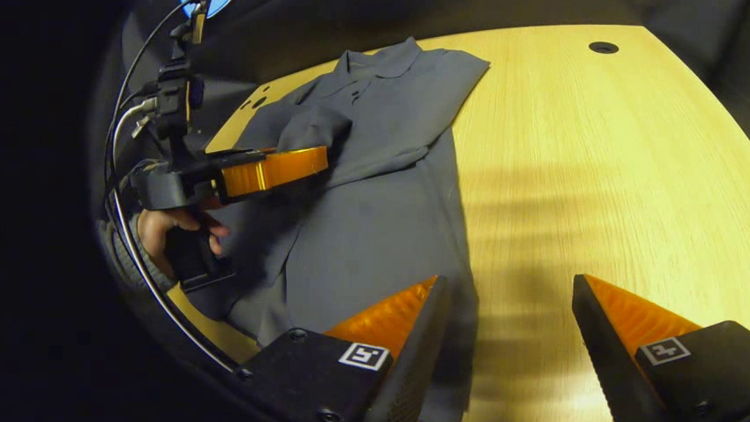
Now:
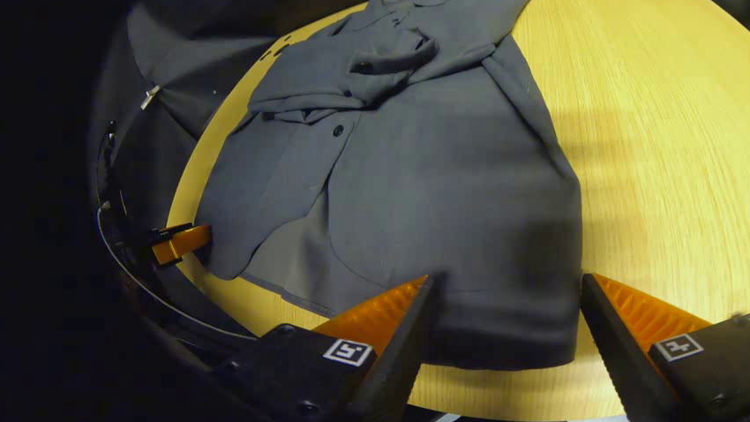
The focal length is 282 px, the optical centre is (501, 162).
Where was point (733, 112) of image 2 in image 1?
[670, 216]
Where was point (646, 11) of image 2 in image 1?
[604, 79]
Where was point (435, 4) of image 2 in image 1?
[393, 76]
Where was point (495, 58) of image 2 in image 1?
[427, 160]
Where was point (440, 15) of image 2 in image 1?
[394, 93]
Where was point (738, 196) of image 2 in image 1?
hidden
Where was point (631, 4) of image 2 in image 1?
[589, 72]
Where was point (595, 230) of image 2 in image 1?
[490, 345]
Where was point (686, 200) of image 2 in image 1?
hidden
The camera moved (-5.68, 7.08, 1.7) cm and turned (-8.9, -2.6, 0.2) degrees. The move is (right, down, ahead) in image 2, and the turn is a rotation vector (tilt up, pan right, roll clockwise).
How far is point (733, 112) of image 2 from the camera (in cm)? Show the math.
Match in image 1: (670, 216)
Lens distortion: too large to triangulate
Depth ≈ 18.9 cm
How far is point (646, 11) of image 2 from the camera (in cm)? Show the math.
Match in image 1: (604, 79)
Lens distortion: too large to triangulate
Depth ≈ 30.9 cm
